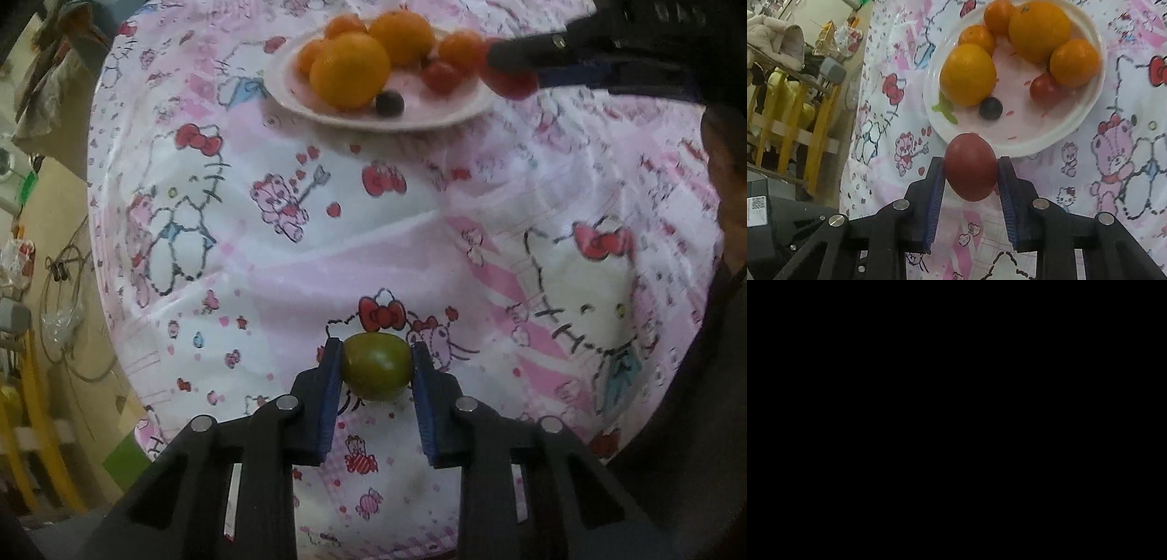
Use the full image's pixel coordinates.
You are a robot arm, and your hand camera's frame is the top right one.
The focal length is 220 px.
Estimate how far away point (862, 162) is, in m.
0.271
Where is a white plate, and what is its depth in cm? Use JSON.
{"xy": [1033, 130], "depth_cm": 18.9}
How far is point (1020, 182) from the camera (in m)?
0.094
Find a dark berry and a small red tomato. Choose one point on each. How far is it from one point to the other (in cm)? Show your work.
Dark berry: at (991, 107), depth: about 21.3 cm
Small red tomato: at (1045, 88), depth: about 18.0 cm
Difference across the image: about 4.7 cm
Depth difference = 21.3 - 18.0 = 3.3 cm
Distance = sqrt(difference across the image^2 + depth difference^2) = sqrt(4.7^2 + 3.3^2) = 5.7 cm
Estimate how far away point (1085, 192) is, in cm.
14.8
